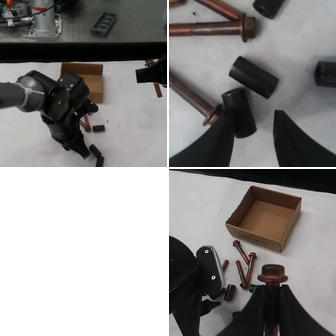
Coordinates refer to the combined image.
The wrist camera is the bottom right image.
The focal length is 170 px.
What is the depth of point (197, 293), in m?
0.23
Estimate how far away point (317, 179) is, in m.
0.54
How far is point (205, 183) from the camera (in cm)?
56.9
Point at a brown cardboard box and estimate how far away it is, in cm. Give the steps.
Pixel: (253, 238)
Edges: (237, 206), (293, 226)
Size in the image = sqrt((293 - 237)^2 + (226 - 206)^2) = 59 px
Physical size: about 15.6 cm
Depth = focal length * physical size / size in the image = 170 * 15.6 / 59 = 44.9 cm
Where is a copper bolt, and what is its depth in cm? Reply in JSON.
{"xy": [272, 273], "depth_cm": 10.6}
